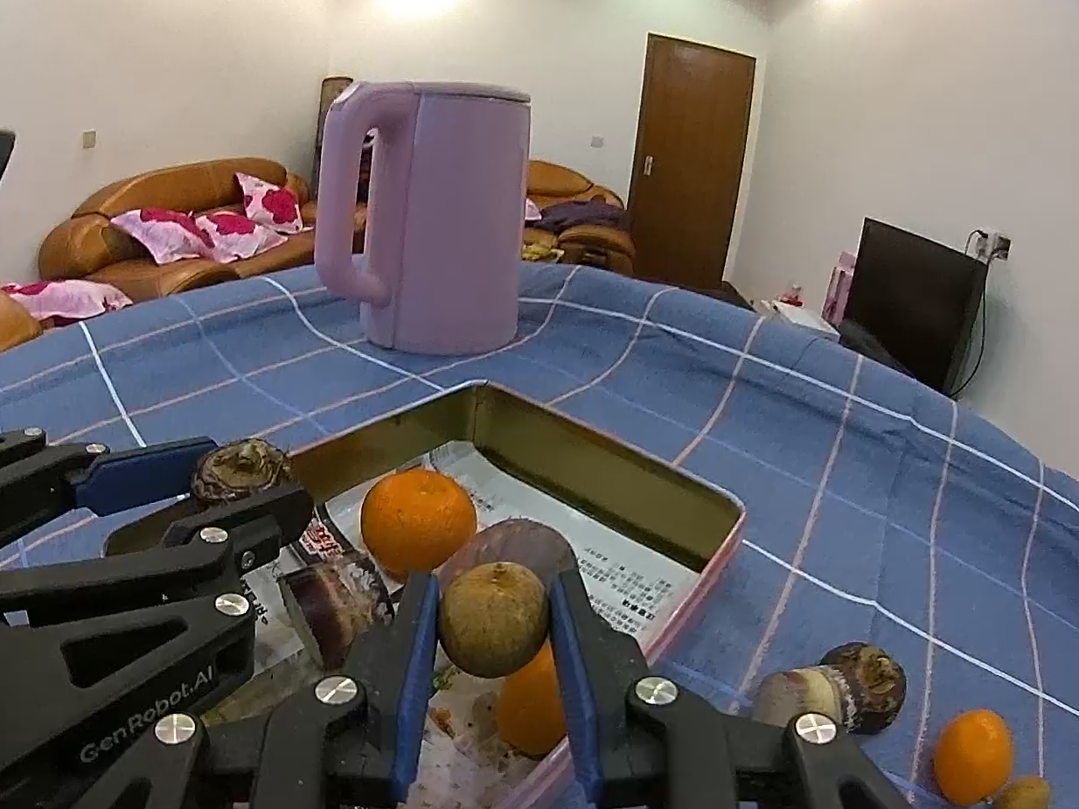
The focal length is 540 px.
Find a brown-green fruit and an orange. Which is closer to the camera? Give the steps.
Brown-green fruit: at (494, 617), depth ≈ 10.9 cm
Orange: at (417, 515), depth ≈ 19.7 cm
Compare the depths: 10.9 < 19.7
Closer: brown-green fruit
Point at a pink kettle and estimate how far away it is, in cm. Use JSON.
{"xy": [436, 282], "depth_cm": 39.3}
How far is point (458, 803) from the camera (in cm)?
13.3
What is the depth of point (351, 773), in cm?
6.3
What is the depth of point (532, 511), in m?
0.256
